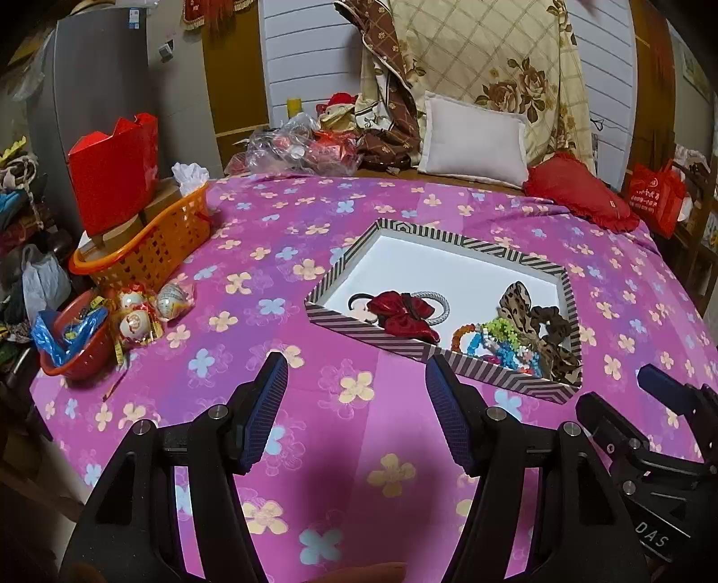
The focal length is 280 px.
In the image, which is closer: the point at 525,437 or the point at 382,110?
the point at 525,437

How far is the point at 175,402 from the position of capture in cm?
25.3

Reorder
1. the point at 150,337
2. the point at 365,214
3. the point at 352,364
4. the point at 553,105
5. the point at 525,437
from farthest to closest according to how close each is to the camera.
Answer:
the point at 553,105 → the point at 365,214 → the point at 150,337 → the point at 352,364 → the point at 525,437

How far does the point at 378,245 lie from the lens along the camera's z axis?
1.499 feet

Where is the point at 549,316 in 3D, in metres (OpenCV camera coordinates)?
(0.252, 0.030, 0.295)

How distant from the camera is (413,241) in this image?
45.6 cm

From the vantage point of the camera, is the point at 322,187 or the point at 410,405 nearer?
the point at 410,405

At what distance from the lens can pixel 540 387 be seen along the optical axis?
8.79 inches

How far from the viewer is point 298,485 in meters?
0.195

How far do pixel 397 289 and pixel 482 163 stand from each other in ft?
2.322

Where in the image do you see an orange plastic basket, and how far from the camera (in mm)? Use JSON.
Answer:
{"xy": [148, 249], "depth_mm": 364}

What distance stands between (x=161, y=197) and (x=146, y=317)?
0.774 ft

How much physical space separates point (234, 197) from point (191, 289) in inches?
14.66

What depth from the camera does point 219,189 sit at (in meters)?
0.677

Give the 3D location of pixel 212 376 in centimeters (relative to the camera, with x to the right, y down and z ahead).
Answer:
(-16.7, 9.7, 28.2)

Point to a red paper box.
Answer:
[115,173]

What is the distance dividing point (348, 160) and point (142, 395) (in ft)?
2.830

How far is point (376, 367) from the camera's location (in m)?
0.289

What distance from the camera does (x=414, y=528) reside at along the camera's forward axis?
0.529ft
